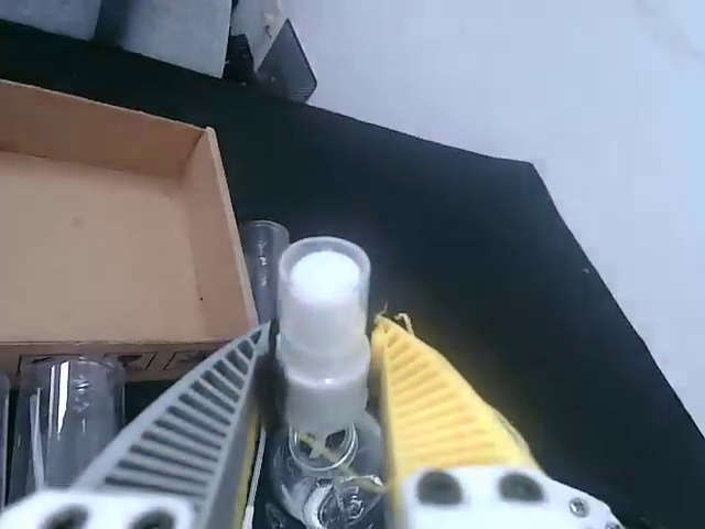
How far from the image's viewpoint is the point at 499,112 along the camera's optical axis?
31.49 inches

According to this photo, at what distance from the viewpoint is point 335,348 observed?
0.12 m

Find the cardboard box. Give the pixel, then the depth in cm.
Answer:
(226, 219), 31.2 cm

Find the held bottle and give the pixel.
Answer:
[314,464]

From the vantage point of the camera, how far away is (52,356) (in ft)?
0.72

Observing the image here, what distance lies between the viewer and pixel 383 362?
11.7 cm

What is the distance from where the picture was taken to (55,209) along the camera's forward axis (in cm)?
30.4

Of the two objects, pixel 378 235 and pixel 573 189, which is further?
pixel 573 189

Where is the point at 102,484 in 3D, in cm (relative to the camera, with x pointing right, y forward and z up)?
(-3.6, 7.6, -3.4)

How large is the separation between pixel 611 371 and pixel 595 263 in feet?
0.65

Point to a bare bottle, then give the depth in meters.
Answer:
[263,249], 0.370 meters

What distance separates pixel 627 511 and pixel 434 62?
762mm

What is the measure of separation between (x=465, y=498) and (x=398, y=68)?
3.328 ft

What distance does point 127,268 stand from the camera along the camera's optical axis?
1.000 ft

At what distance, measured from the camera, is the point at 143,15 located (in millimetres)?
507

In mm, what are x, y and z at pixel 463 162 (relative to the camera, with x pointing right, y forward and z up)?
(158, 642, 121)

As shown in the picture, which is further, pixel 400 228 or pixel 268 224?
pixel 400 228

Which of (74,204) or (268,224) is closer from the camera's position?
(74,204)

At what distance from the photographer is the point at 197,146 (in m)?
0.35

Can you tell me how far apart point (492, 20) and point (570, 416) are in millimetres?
639
